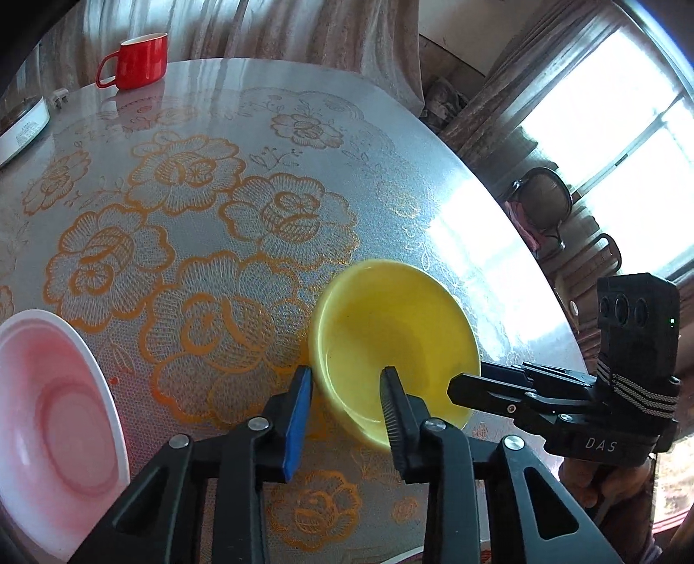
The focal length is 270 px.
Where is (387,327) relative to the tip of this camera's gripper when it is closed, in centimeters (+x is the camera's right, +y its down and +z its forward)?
(2.8, -1.8, 4.2)

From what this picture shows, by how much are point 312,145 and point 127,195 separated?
0.20 metres

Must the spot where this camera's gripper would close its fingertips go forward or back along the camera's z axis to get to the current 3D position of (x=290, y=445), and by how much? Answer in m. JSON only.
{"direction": "back", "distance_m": 0.061}

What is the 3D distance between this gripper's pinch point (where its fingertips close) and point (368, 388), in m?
0.03

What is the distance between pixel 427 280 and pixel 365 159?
0.663 ft

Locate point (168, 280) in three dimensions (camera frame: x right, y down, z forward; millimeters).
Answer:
(-113, -14, 143)

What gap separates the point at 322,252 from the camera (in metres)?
0.20

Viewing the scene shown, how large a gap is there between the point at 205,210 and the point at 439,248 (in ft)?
0.73

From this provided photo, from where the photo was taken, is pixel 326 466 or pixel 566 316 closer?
pixel 326 466

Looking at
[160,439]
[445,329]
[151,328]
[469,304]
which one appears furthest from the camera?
[469,304]

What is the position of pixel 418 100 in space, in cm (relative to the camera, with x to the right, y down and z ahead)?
(51.7, -142.1, 143.4)

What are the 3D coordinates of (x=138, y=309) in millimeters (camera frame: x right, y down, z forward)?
(-126, 4, 127)

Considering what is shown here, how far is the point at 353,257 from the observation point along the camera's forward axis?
0.21 meters

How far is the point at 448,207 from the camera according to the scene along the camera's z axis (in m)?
0.31

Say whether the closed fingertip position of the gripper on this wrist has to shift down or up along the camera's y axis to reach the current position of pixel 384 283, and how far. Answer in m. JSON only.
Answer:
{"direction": "up", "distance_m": 0.046}

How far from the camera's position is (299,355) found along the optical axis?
0.522 feet

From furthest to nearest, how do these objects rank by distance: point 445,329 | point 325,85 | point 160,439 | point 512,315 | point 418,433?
point 325,85 > point 512,315 > point 445,329 > point 160,439 > point 418,433

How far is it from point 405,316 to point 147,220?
20.0cm

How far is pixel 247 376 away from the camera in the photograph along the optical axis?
14.1cm

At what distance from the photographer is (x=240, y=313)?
15.5cm

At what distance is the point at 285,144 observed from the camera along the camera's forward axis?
24.3 centimetres

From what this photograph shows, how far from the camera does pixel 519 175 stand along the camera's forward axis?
1.64 metres

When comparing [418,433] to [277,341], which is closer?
[418,433]

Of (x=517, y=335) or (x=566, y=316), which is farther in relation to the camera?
(x=566, y=316)

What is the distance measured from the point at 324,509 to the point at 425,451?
3.93 inches

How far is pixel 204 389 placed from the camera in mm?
127

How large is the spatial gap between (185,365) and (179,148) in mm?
206
